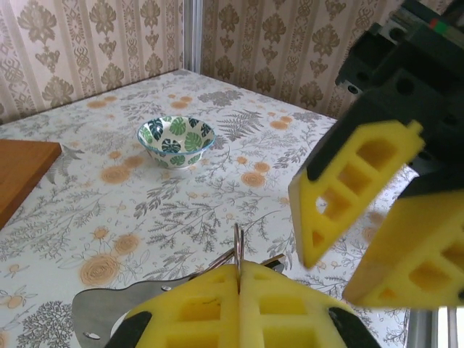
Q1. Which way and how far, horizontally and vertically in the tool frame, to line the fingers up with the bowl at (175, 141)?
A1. 10.9 cm left / 9.7 cm down

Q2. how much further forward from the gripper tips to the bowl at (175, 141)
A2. 41.3 cm

